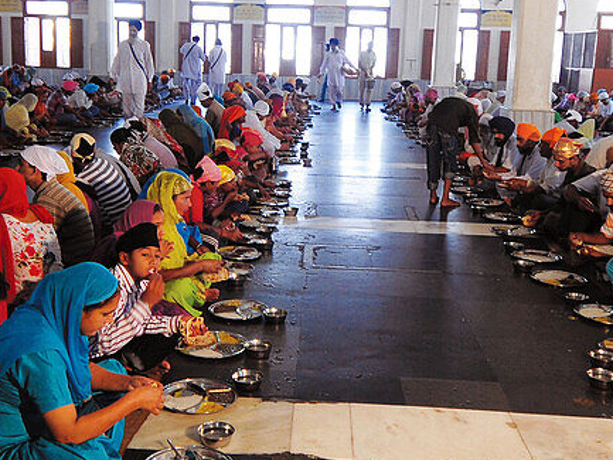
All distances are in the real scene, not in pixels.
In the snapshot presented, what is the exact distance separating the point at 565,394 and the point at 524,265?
6.07 feet

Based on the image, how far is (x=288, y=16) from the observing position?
20158mm

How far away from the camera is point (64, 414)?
2.04m

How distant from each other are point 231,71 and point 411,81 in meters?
5.04

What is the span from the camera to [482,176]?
7894 mm

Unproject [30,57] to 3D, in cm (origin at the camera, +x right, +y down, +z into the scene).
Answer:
(-750, -469, 2056)

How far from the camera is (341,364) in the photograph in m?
3.56

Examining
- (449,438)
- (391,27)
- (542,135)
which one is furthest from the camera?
(391,27)

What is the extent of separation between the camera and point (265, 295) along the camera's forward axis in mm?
4505

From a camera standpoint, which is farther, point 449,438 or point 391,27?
point 391,27

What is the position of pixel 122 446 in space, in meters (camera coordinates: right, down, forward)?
(-0.63, 0.73, 2.66)

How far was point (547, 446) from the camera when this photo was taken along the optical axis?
2.90m

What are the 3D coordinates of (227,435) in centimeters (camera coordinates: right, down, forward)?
(-29, 73, 282)

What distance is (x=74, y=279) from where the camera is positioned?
82.8 inches

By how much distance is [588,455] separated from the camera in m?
2.85

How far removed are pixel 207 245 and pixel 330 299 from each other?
0.86 metres

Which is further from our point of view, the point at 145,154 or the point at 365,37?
the point at 365,37

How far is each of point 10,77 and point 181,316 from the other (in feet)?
43.8

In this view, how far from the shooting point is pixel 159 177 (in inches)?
161

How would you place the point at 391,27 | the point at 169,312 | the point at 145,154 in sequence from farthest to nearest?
the point at 391,27 > the point at 145,154 > the point at 169,312

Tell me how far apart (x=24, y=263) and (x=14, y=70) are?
14.2m

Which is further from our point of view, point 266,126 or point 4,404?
point 266,126

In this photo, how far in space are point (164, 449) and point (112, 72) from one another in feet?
36.8
